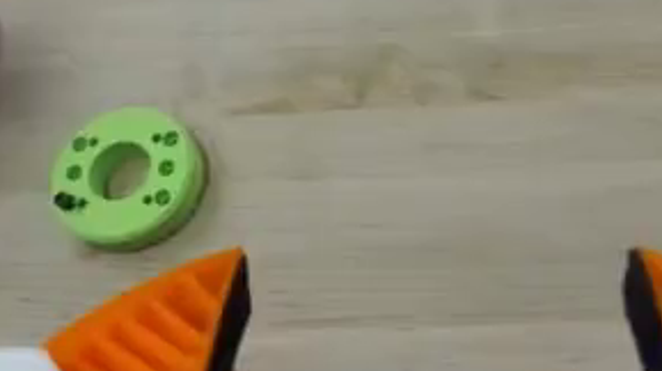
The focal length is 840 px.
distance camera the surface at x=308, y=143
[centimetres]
51 cm
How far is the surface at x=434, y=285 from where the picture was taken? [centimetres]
46 cm
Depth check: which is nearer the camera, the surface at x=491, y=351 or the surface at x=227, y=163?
the surface at x=491, y=351
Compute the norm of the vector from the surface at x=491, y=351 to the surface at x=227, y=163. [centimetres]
20 cm
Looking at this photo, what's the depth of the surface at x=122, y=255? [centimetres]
51 cm
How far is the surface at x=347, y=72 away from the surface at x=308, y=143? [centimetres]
5 cm
